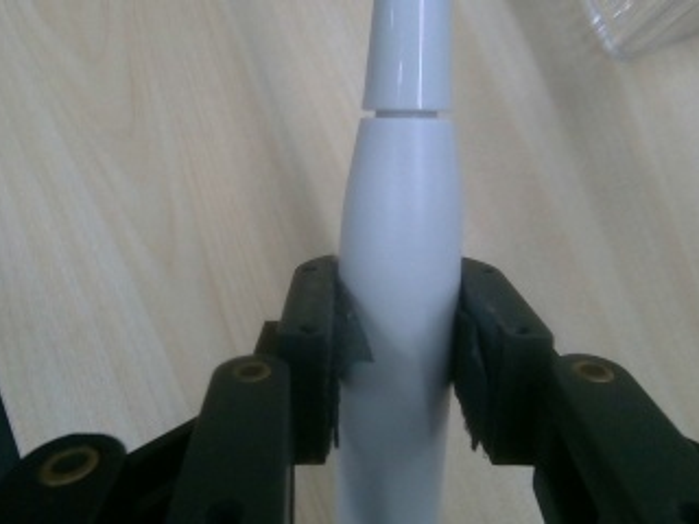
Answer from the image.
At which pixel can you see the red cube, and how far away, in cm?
No red cube in view, so I can't say.

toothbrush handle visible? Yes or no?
yes

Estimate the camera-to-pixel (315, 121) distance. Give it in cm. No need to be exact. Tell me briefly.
16 centimeters from the camera.

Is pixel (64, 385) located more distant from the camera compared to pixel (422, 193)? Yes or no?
yes

